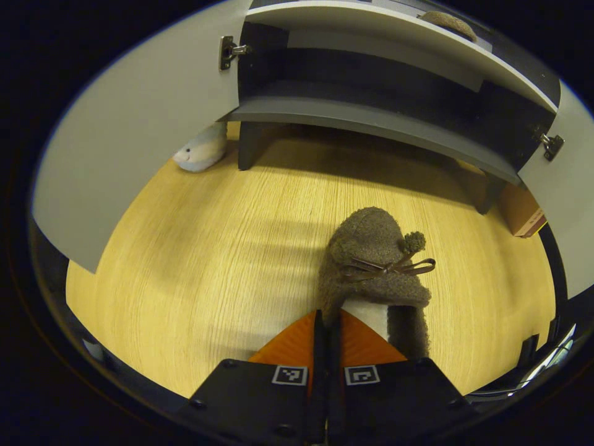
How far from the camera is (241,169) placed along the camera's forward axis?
0.946 ft

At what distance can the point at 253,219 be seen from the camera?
9.26 inches

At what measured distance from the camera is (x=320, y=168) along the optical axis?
0.950 ft

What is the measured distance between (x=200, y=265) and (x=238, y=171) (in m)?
0.169

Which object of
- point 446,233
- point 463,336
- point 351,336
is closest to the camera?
point 351,336

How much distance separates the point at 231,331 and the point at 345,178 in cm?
26.5

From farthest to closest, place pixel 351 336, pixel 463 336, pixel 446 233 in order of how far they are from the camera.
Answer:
pixel 446 233, pixel 463 336, pixel 351 336

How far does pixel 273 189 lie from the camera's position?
0.864ft

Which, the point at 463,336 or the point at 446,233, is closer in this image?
the point at 463,336

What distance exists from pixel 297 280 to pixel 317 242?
54mm

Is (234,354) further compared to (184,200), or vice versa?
(184,200)

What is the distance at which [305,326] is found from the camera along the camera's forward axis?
109mm

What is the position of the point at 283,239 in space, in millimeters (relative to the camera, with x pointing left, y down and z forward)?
(15, 21, 218)

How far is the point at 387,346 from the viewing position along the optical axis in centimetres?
7.5

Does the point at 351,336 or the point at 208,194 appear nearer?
the point at 351,336

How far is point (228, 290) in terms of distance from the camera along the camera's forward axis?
7.25 inches

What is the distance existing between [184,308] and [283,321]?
110 mm

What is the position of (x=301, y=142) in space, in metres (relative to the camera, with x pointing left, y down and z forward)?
(-0.005, -0.168, 0.336)

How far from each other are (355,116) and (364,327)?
0.779 ft

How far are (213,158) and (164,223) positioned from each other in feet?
0.446

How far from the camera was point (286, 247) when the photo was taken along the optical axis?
21.2 centimetres

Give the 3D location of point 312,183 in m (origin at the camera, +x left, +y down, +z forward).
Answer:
(-0.020, -0.063, 0.271)

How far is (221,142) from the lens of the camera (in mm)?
276
